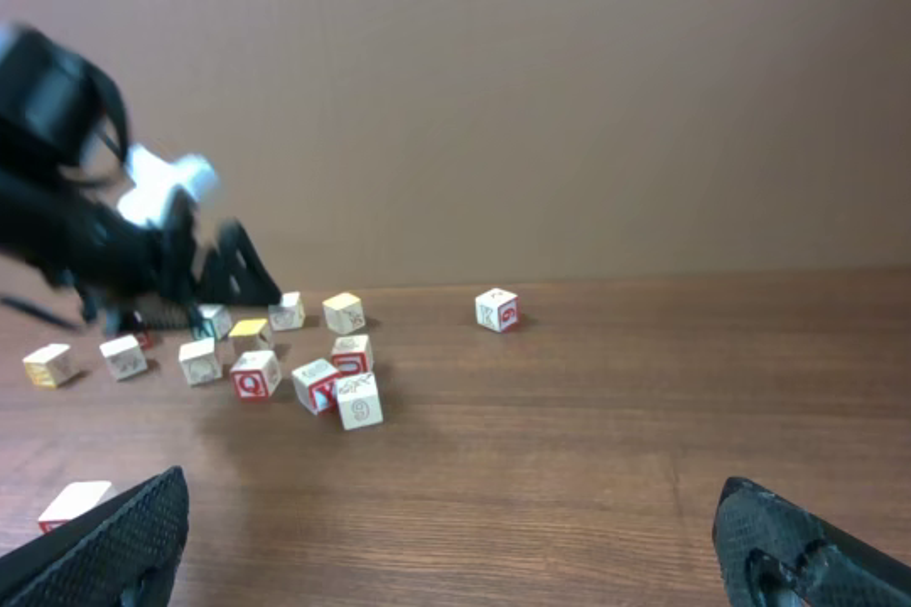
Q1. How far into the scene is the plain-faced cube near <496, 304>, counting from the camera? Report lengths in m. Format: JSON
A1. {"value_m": 0.522}

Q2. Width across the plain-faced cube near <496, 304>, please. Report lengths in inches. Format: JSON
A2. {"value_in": 1.6}

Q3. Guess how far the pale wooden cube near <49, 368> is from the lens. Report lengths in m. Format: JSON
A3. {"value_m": 0.519}

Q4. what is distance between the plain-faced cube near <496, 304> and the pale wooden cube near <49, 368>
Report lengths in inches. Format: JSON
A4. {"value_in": 17.0}

